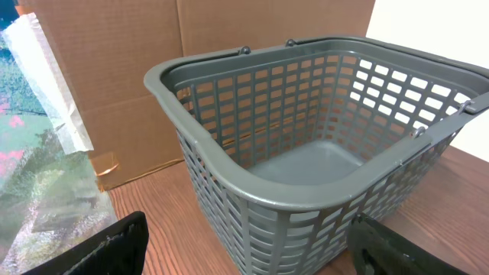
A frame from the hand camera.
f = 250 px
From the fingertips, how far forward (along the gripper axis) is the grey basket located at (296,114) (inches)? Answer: 16.6
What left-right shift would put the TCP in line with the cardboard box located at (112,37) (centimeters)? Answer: left by 21.0
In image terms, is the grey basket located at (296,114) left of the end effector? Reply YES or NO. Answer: NO
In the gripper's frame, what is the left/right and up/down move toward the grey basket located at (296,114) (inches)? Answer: right by 4.1, down by 4.5
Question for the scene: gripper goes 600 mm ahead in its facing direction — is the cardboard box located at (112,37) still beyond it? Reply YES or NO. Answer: NO
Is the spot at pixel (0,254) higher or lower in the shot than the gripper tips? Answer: lower
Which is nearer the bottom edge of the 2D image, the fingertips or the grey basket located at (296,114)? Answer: the fingertips
